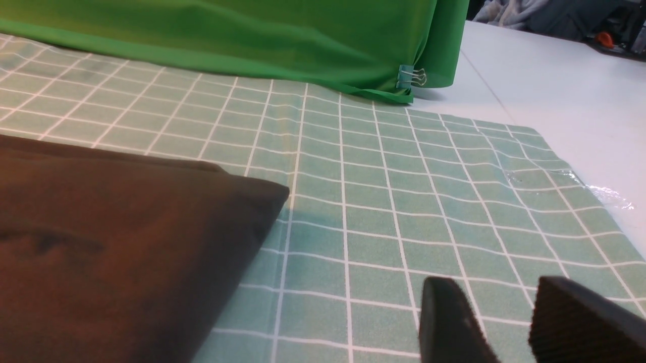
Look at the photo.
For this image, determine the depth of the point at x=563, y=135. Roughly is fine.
67 cm
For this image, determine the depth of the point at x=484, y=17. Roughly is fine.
130 cm
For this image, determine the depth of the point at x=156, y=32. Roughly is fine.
64 cm
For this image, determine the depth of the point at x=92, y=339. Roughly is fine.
26 cm
